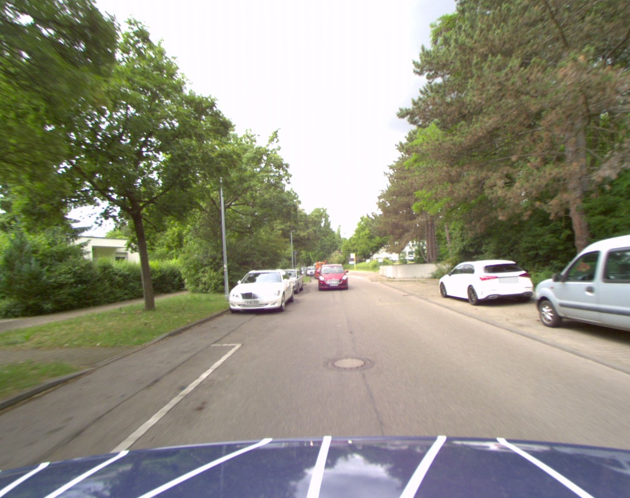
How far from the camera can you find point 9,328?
418 inches

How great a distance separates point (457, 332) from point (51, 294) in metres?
14.7

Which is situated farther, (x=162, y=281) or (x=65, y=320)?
(x=162, y=281)

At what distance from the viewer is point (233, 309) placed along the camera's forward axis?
448 inches

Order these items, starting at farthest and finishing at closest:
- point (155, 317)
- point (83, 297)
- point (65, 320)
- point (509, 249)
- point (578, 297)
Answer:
point (509, 249), point (83, 297), point (65, 320), point (155, 317), point (578, 297)

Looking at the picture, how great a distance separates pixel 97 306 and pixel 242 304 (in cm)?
878

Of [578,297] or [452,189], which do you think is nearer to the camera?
[578,297]

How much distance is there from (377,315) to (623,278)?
6646 millimetres

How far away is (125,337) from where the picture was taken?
7988 millimetres

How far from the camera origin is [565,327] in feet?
21.1

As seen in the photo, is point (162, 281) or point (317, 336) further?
point (162, 281)

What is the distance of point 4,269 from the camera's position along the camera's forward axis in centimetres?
1257

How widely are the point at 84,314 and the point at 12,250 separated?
325cm

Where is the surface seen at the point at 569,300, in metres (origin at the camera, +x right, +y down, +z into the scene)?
(4.82, 0.98, 6.14)

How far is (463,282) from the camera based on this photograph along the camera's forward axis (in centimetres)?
1135

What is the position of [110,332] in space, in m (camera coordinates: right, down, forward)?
(-5.00, 2.08, 8.43)

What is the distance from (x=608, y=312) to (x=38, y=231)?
14.6 meters

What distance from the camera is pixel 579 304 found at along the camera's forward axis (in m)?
5.87

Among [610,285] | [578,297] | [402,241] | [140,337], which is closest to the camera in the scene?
[610,285]

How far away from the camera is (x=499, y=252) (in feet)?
54.8

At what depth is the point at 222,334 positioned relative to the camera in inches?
340

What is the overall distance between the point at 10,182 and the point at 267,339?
18.7 ft

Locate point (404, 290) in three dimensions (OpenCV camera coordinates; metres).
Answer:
(5.30, 2.44, 19.35)
